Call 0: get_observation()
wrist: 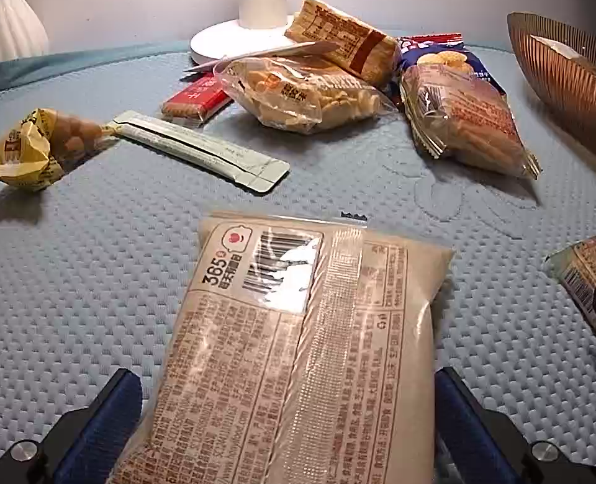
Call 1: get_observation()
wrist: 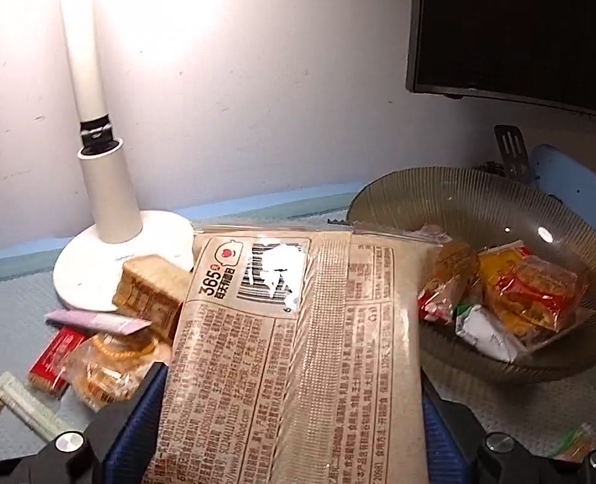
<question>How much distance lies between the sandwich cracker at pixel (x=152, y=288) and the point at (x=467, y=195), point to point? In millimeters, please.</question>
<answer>334</answer>
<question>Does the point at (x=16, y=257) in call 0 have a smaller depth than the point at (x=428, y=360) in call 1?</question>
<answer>Yes</answer>
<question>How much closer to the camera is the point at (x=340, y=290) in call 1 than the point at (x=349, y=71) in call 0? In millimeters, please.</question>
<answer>125</answer>
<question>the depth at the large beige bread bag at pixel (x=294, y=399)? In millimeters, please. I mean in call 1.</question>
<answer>90</answer>
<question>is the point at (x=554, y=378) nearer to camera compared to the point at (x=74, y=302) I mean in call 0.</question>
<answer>Yes</answer>
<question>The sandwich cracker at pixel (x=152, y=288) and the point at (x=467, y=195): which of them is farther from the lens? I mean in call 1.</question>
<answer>point at (x=467, y=195)</answer>
